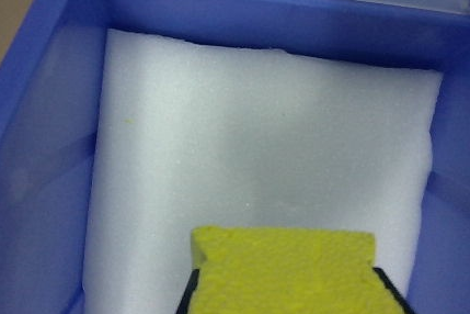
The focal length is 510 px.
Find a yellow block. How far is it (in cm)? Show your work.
Location: (290, 301)
Edges: (191, 301), (396, 301)
Size in pixels = 396 - 191 = 205 px
Physical size ≈ 5.1 cm
Depth = focal length × physical size / size in pixels = 510 × 5.1 / 205 = 12.7 cm
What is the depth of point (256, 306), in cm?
12.0
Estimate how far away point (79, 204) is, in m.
0.24
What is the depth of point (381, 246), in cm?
26.5
